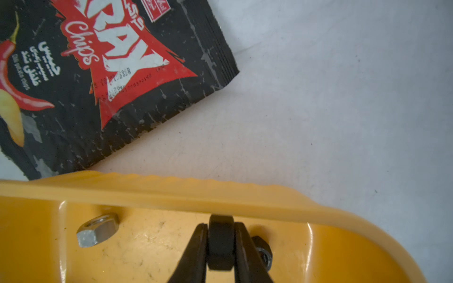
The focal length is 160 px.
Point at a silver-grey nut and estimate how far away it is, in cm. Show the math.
Location: (96, 230)
Opposite edges: (92, 219), (103, 241)
Span in the image = √((103 − 92)² + (241 − 219)²) = 25 px
True span ≈ 1.9 cm
Distance = focal length × true span ÷ span in the image = 160 × 1.9 ÷ 25 = 12.2 cm
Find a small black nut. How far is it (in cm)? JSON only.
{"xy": [263, 248], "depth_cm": 11.8}
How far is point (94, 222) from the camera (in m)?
0.121
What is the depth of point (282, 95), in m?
0.121
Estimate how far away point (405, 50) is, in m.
0.115
